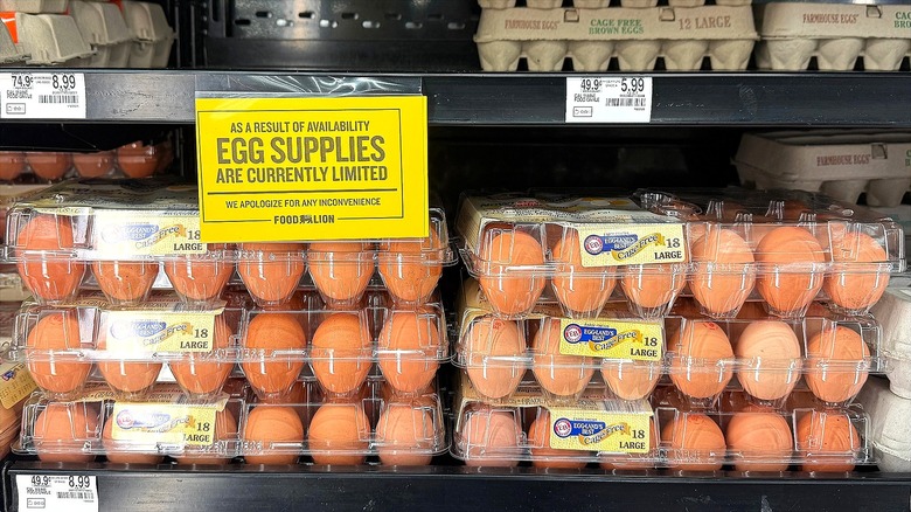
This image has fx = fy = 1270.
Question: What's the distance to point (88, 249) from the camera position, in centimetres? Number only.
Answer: 96.8

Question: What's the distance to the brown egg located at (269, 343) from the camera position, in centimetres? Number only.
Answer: 97.5

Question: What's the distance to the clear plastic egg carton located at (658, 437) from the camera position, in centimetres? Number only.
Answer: 98.2

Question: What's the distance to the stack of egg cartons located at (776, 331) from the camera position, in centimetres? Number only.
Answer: 96.9

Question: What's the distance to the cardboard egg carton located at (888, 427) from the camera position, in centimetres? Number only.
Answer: 97.9

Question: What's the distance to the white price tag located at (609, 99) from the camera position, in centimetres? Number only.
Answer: 90.1

